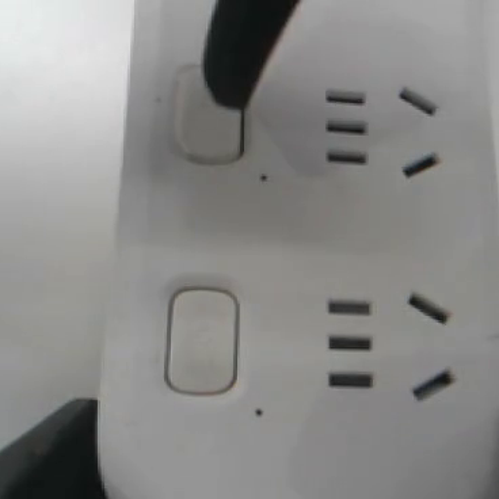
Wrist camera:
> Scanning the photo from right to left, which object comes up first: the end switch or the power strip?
The power strip
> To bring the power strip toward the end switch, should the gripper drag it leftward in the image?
Yes
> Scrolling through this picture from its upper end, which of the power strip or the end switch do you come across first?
The end switch
